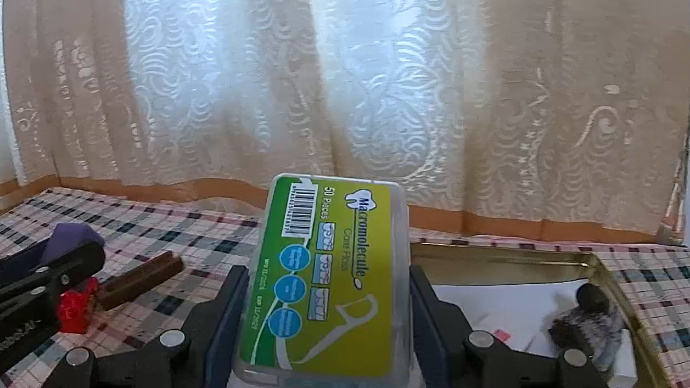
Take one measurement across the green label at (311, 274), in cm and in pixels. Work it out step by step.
True size: about 4.1 cm
Edge pixels: (257, 269), (391, 282)
Apparent size = sqrt((391 - 257)^2 + (282 - 269)^2) = 135 px
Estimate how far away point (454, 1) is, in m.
0.276
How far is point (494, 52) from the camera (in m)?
0.294
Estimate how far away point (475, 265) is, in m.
0.265
